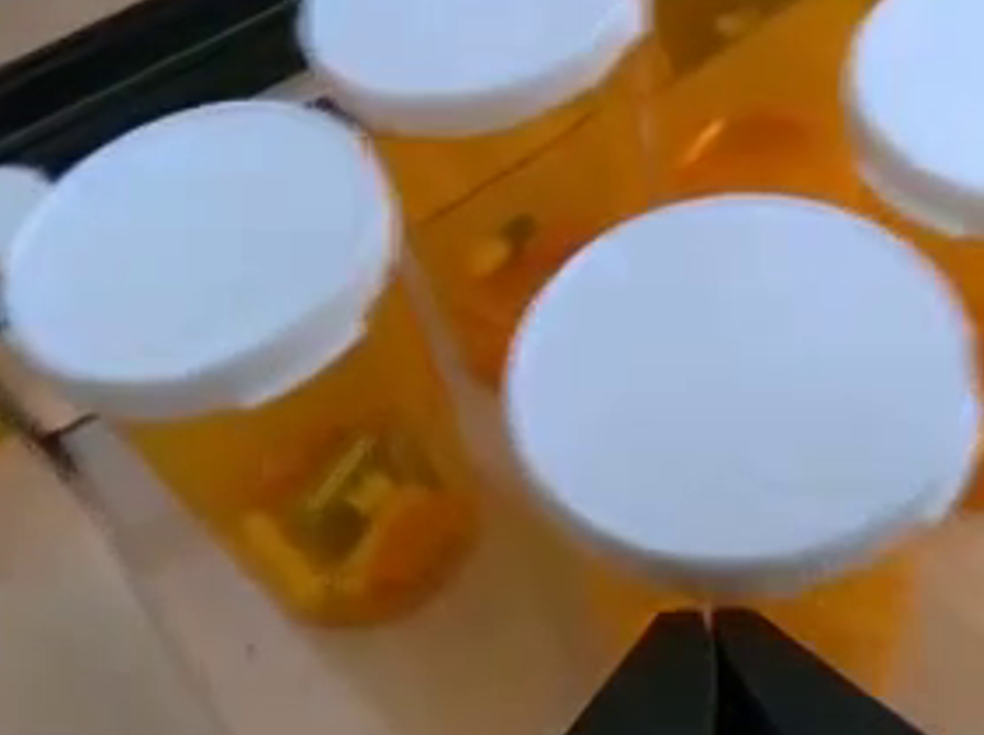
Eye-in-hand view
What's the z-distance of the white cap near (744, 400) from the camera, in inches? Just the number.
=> 4.3
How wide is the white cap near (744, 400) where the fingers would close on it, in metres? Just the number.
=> 0.045
